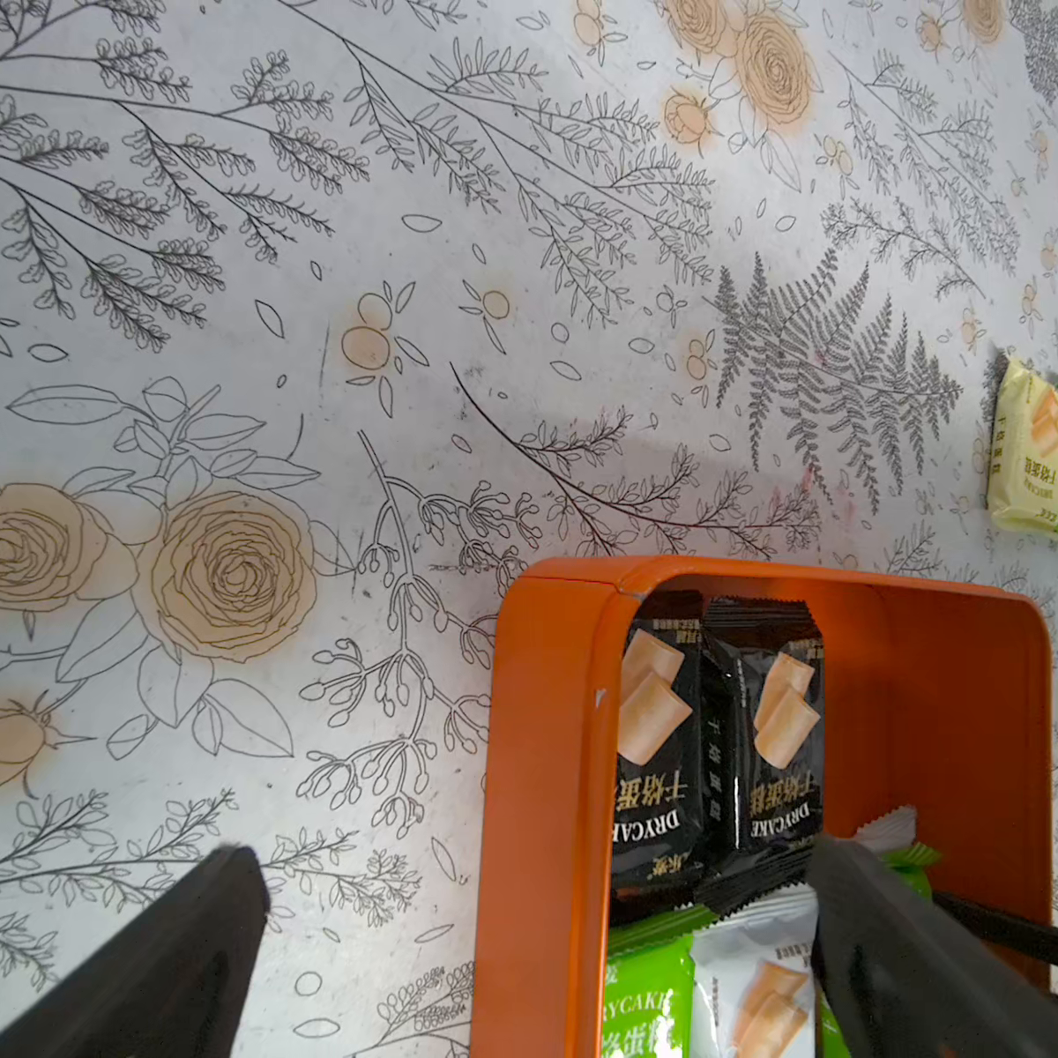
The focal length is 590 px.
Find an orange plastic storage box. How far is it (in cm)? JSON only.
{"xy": [935, 651], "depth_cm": 23.5}
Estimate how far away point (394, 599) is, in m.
0.164
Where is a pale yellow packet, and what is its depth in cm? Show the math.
Location: (1035, 413)
Opposite edges: (1020, 530), (1039, 376)
Apparent size = sqrt((1039 - 1020)^2 + (530 - 376)^2) = 155 px
Physical size ≈ 7.3 cm
Distance = focal length * physical size / apparent size = 590 * 7.3 / 155 = 27.8 cm
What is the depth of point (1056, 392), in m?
0.298
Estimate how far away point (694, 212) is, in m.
0.215
